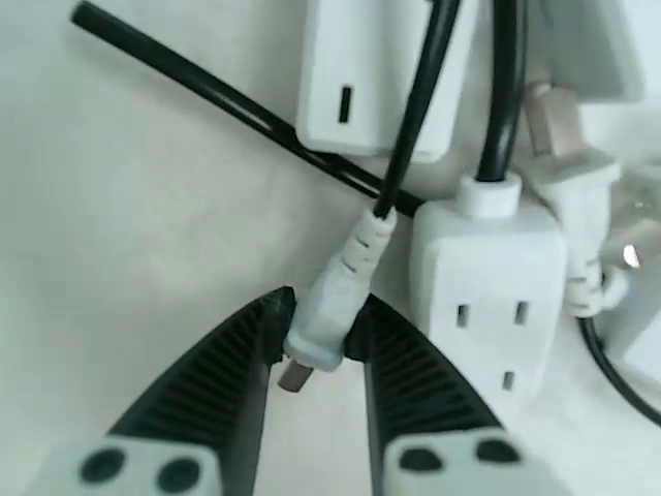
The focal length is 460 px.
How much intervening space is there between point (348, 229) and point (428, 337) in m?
0.03

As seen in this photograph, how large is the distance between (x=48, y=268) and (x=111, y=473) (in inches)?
3.09

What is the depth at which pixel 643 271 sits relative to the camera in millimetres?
105

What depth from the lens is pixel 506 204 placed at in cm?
9.7

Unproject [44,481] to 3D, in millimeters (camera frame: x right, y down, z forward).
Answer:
(-42, 33, 66)

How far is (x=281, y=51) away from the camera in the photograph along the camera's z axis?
103 millimetres

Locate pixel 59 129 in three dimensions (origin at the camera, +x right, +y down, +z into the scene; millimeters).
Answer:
(-68, -29, 113)

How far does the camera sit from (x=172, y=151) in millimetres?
113

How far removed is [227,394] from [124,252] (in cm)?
5.6

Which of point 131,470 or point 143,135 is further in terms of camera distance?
point 143,135

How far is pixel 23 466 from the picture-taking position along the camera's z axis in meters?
0.16

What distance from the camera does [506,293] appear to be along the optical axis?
101 mm

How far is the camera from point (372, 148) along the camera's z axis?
9.1 centimetres

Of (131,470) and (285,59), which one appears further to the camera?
(285,59)

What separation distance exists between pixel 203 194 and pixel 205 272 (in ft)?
0.07

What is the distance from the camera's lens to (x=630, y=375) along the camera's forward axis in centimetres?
13.0

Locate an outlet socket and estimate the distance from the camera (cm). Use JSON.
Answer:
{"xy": [356, 73], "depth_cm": 8.5}

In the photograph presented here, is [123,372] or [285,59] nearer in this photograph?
[285,59]

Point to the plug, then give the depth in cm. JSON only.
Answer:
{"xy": [332, 300], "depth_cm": 11.2}
